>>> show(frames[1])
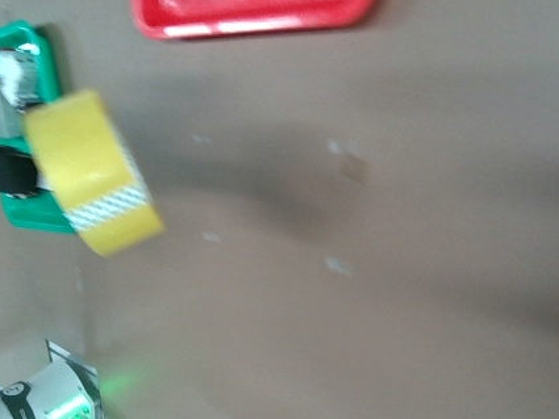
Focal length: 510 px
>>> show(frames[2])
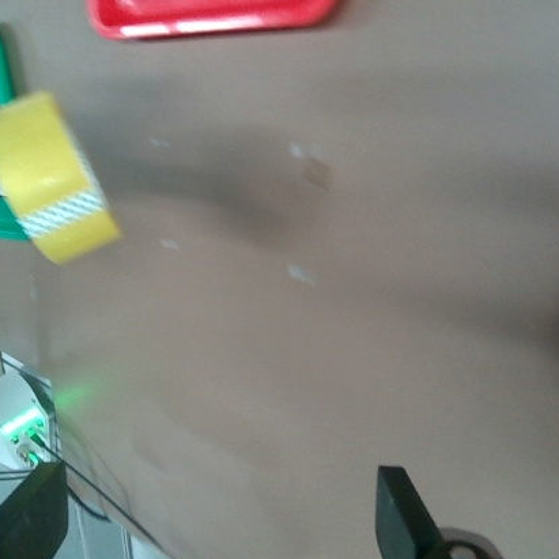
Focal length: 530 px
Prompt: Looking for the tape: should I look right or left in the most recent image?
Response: left

